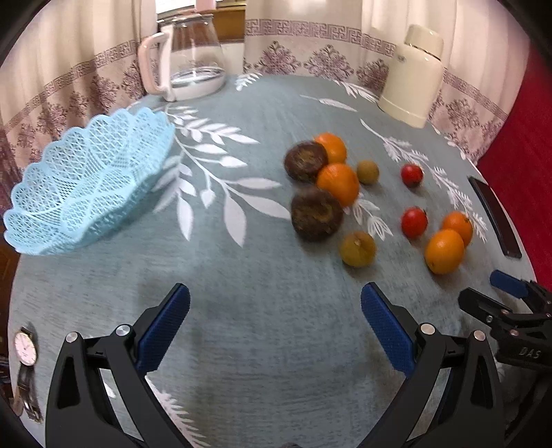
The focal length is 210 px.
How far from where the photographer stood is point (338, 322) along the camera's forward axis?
0.403ft

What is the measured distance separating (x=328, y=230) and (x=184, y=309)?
11.1cm

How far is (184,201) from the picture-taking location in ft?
0.595

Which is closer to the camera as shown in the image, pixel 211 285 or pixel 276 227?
pixel 211 285

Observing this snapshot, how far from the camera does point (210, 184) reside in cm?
19.5

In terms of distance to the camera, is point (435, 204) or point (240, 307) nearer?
point (240, 307)

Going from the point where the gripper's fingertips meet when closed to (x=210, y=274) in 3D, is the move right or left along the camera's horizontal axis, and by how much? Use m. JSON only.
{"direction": "left", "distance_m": 0.043}

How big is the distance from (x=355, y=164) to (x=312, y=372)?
0.219 metres

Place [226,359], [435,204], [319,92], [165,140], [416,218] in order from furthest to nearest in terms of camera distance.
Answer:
1. [319,92]
2. [435,204]
3. [165,140]
4. [416,218]
5. [226,359]

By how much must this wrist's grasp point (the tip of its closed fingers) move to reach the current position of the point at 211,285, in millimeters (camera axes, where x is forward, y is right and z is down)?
(4, -41, 5)

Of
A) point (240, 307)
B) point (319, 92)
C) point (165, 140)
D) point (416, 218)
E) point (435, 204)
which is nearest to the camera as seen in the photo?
point (240, 307)

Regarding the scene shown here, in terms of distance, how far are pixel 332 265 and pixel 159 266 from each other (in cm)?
12.8

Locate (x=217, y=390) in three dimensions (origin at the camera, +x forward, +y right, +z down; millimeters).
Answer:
(92, -33, 95)

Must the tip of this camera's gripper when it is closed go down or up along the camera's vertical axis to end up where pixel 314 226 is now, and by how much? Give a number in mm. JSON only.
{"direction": "up", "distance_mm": 34}

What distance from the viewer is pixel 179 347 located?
0.106m

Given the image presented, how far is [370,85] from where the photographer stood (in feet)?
1.733

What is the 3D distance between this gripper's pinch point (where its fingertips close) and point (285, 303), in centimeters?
1.7

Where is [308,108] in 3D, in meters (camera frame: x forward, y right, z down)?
(0.319, 0.060, -0.199)

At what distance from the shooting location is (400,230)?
0.577ft

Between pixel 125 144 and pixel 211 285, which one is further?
pixel 125 144

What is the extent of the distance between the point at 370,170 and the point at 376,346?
0.544 feet

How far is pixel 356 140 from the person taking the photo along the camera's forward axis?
10.53 inches

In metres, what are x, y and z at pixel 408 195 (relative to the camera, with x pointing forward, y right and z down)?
(0.208, 0.156, -0.035)

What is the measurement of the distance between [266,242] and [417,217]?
137 millimetres

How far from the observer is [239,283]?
0.137 meters

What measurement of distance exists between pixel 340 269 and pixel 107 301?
0.578ft

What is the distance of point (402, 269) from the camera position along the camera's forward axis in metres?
0.150
